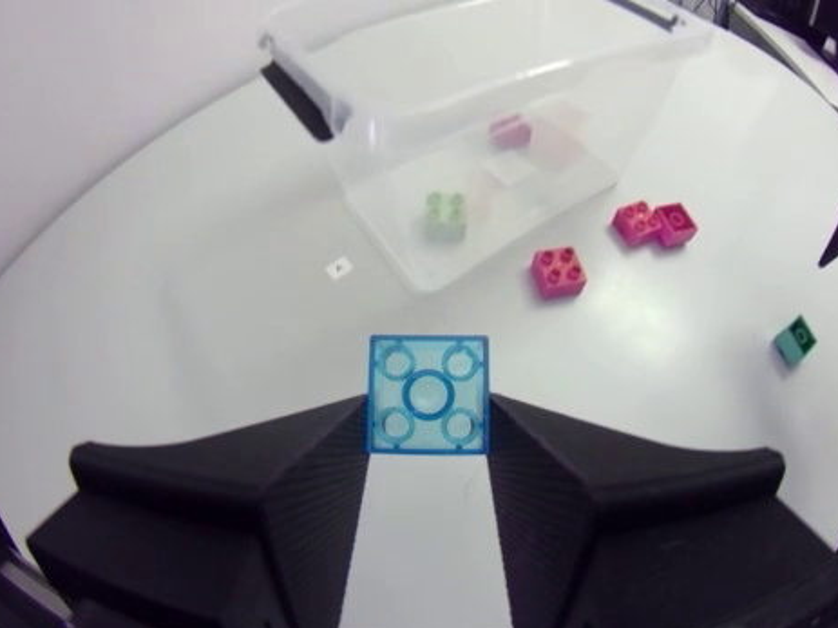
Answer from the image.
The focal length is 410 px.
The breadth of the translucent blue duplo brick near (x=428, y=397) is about 0.031 meters.
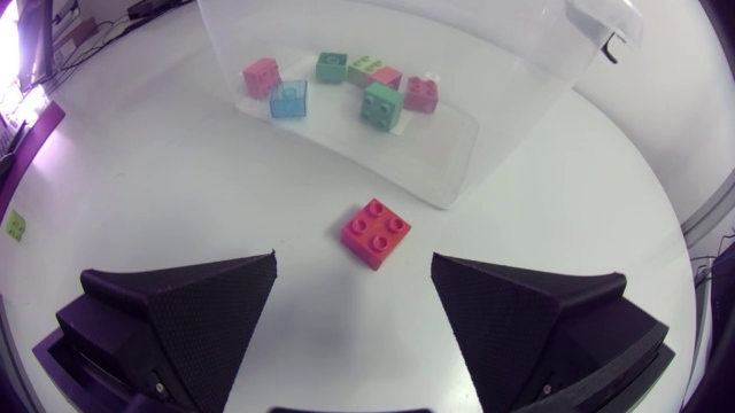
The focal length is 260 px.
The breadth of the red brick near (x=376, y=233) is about 0.031 meters.
